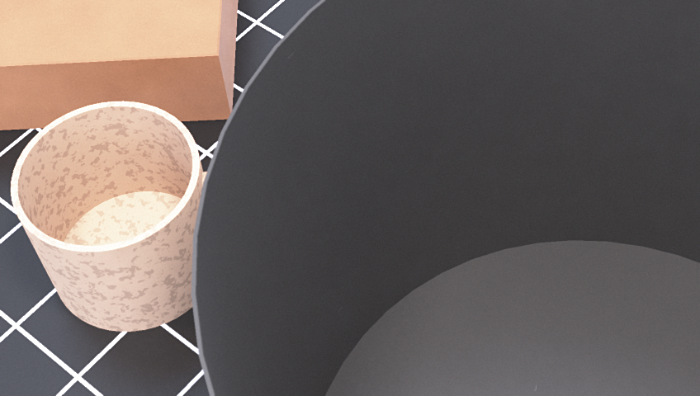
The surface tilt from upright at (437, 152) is 4°.
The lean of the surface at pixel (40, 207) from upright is 0°.
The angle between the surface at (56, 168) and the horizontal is 90°.
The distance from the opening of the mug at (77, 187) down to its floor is 0.060 meters.
